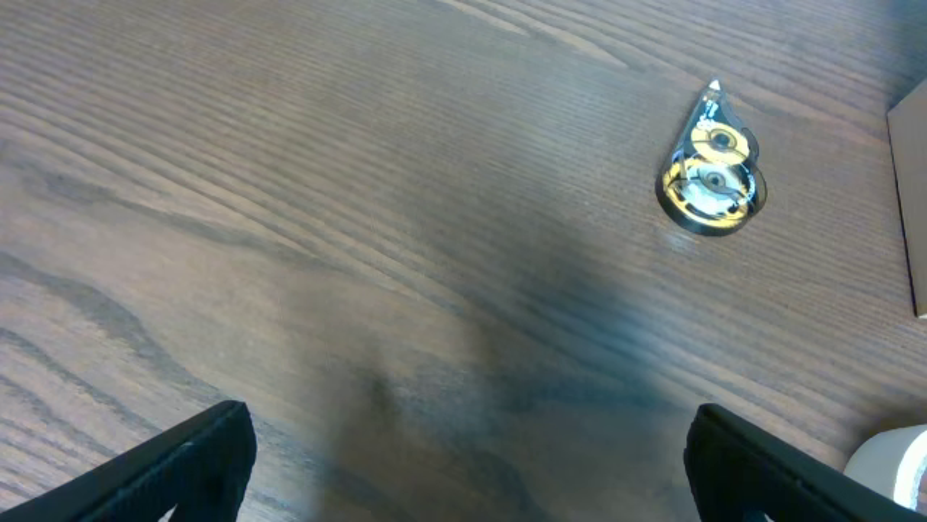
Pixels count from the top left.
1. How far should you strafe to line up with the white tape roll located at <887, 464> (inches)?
5.6 in right, roughly.
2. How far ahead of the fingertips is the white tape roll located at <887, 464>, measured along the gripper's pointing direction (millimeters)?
40 mm.
